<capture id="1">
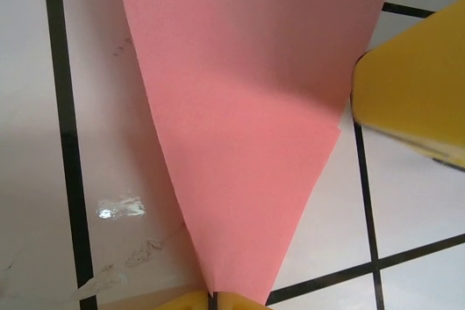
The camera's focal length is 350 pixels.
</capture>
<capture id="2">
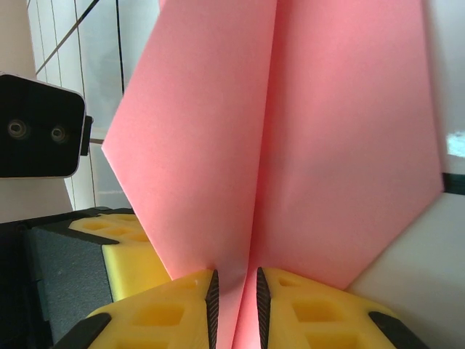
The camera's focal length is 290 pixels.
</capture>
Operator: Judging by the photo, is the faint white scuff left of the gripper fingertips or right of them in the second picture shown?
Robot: right
